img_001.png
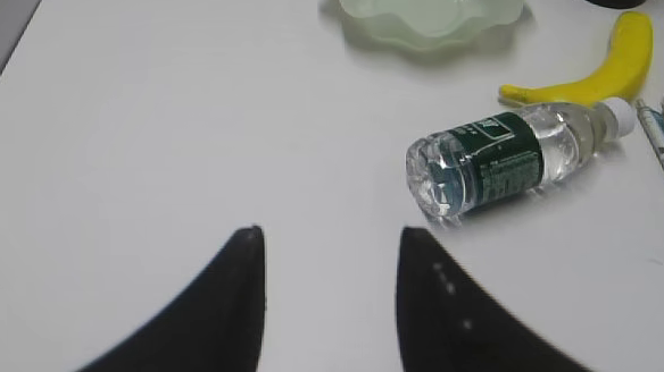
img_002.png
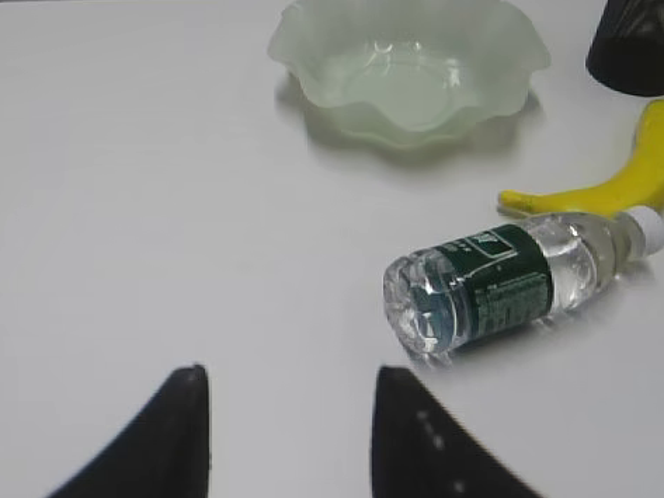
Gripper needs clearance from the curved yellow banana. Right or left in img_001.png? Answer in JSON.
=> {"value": "left"}
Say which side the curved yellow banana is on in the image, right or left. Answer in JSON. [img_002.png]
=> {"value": "right"}
